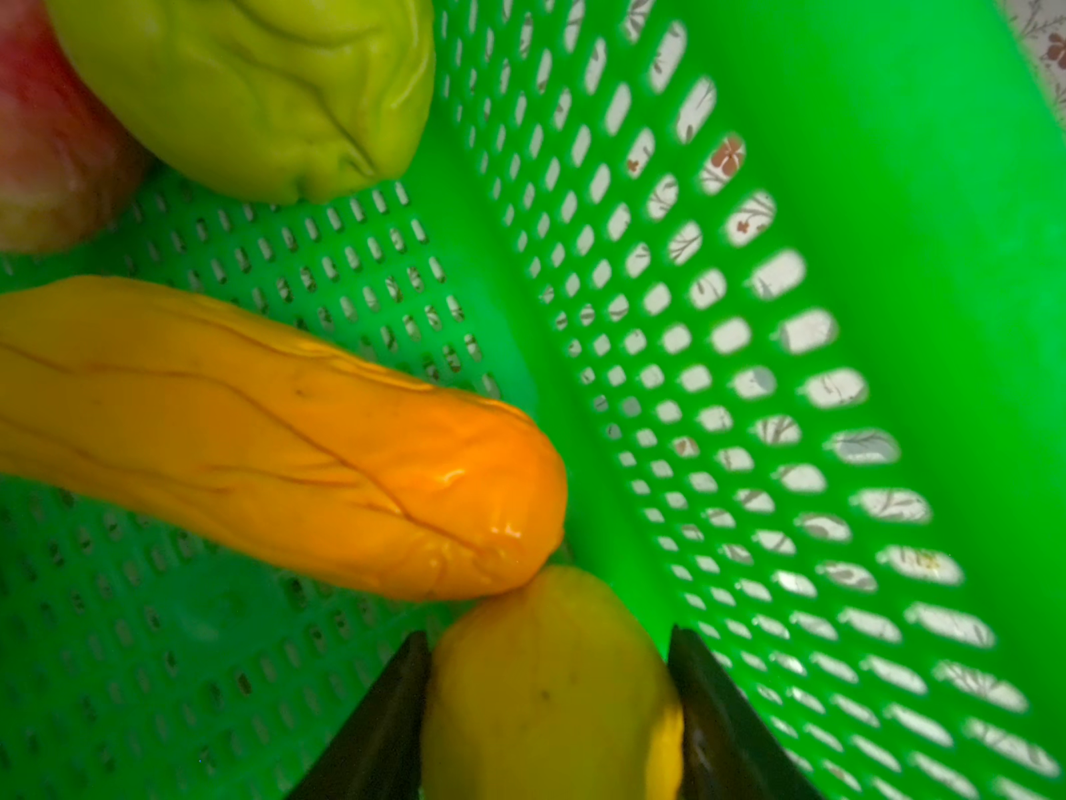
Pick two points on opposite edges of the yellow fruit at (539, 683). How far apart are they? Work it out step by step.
True size ≈ 4.5 cm
Endpoints: (430, 683), (671, 683)
Apparent size = 671 − 430 = 241 px
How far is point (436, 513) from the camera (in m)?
0.084
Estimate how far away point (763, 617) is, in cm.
8.8
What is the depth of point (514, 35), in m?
0.083
